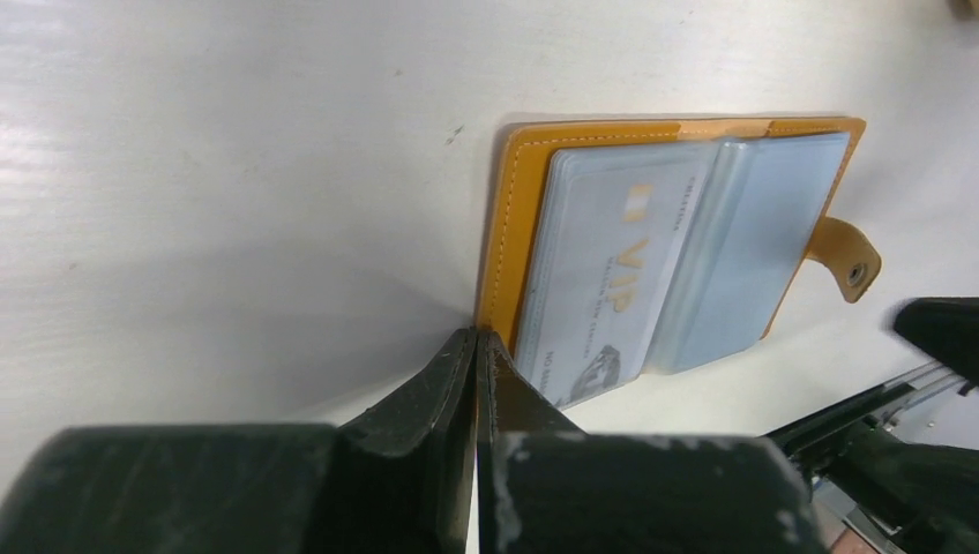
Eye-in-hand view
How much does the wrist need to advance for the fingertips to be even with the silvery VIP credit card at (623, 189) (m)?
0.029
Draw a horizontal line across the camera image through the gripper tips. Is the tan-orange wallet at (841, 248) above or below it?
Above.
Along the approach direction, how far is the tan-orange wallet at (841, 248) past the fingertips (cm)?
5.7
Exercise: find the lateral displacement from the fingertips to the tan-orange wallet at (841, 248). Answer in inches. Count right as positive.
5.6
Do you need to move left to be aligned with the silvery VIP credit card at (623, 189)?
No.
